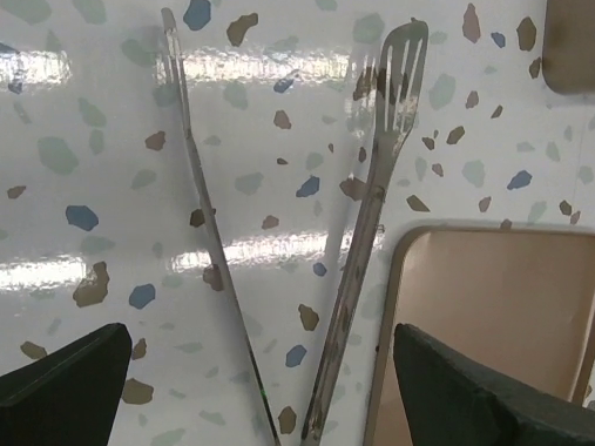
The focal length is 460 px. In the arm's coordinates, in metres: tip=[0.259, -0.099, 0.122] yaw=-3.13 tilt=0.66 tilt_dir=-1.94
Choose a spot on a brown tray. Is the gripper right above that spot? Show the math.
Brown tray: pixel (518, 299)
Going straight down, the gripper lands at: (212, 254)
Error right in the picture ~ 0.215 m
Error up in the picture ~ -0.048 m
Picture right, in the arm's axes = (cos(yaw), sin(yaw)) = (cos(-3.13), sin(-3.13)) = (-1.000, -0.012)
Picture up, in the arm's axes = (-sin(yaw), cos(yaw)) = (0.012, -1.000)
Move = error right * picture right + error up * picture up = 0.215 * (-1.000, -0.012) + (-0.048) * (0.012, -1.000) = (-0.216, 0.045) m
New position = tip + move = (0.259, -0.099) + (-0.216, 0.045) = (0.043, -0.054) m
Distance to move = sqrt((-0.216)**2 + 0.045**2) = 0.221 m
Lined up (within 0.02 m)? 0.221 >= 0.02, so no
